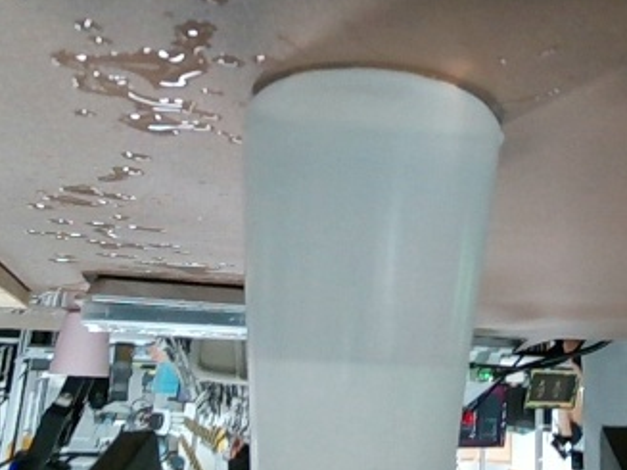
Operator: what depth is the spot at 441,275 at
Round it.
Robot: about 18 cm
Operator: Find out if the spot at 89,236 is farther than 20 cm from the camera
(yes/no)
Robot: yes
Operator: how much further back is the spot at 127,112 compared to the spot at 300,75
Round it.
Robot: about 4 cm
Operator: The spot at 551,164 — depth? Round it.
Robot: about 24 cm
Operator: Work out which of the spot at 382,6 and the spot at 499,236 is closer to the camera.
Robot: the spot at 382,6
Operator: how far is the spot at 300,75 from the spot at 551,164 in real life
Round it.
Robot: about 10 cm
